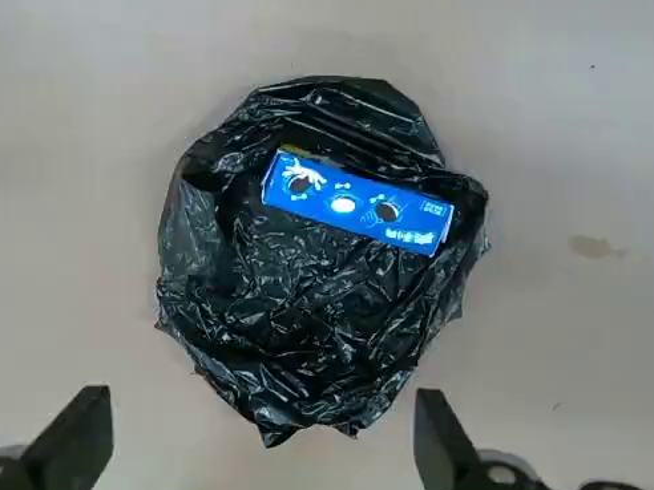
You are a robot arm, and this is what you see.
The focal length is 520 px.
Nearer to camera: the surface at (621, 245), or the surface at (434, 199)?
the surface at (434, 199)
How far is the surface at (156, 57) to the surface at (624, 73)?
46.4 cm
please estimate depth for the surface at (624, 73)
52.6 cm
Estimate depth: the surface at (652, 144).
55.3 cm
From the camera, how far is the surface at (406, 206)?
49.0 cm
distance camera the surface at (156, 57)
48.5 cm
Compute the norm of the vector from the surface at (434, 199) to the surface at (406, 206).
2.7 cm
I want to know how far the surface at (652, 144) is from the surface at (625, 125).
3.7 cm
